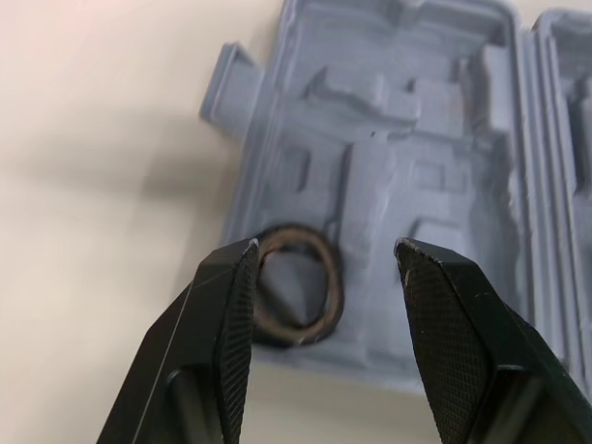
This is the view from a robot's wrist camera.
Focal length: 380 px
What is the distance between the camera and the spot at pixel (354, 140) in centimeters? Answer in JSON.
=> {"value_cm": 17.2}
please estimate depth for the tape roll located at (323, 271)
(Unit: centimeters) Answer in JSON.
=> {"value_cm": 14.5}
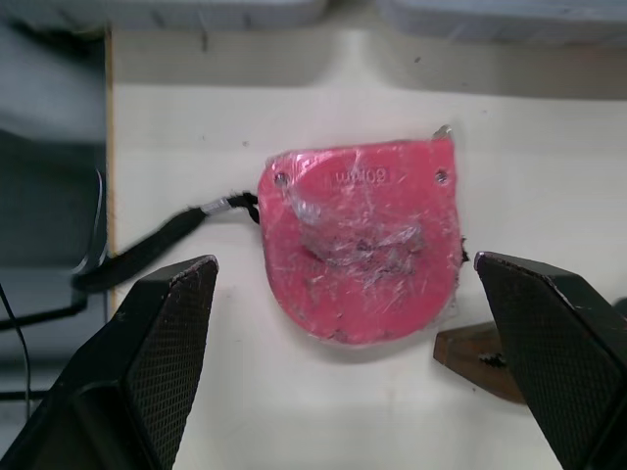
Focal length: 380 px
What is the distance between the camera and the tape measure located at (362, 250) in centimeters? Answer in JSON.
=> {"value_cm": 10.9}
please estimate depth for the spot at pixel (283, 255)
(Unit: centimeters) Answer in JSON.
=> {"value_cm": 10.8}
